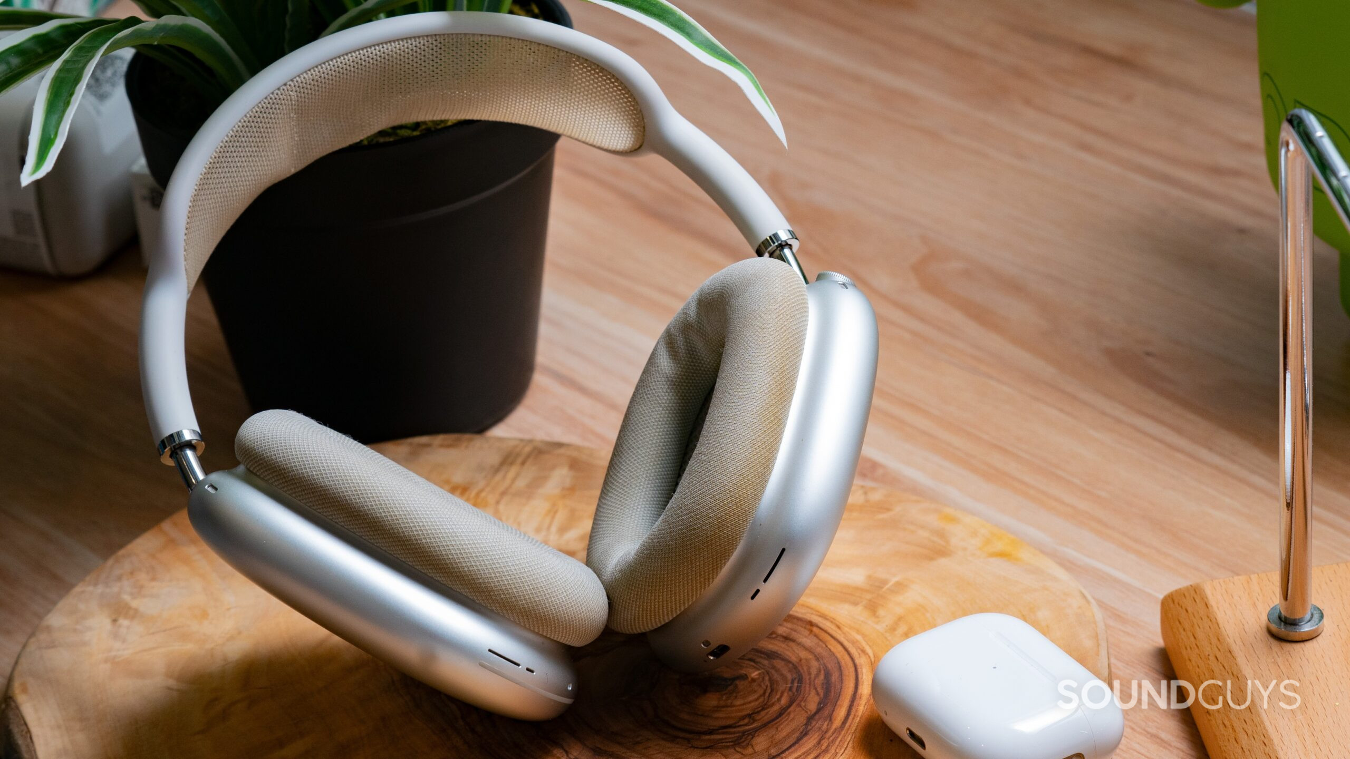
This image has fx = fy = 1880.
(1) Depth estimate for the mesh headband canopy, please.
Solution: 0.49m or so.
(2) From the camera, how far is the silver aluminum ear cup at (790, 490)?
Solution: Estimated at 0.42m.
(3) Distance from pixel (473, 151) to the airpods pro case at (994, 696)?
Solution: Just about 0.20m.
(4) Determine whether the headband is positioned farther from the camera than the beige ear cushion at (726, 455). Write 1 for yes and 0 for no.
Solution: 1
(5) From the headband at (405, 94), how far is the beige ear cushion at (726, 455)?
Solution: My estimate is 0.14m.
(6) Check which of pixel (576, 404) and the airpods pro case at (994, 696) is farther from the camera.
Solution: Pixel (576, 404) is deeper.
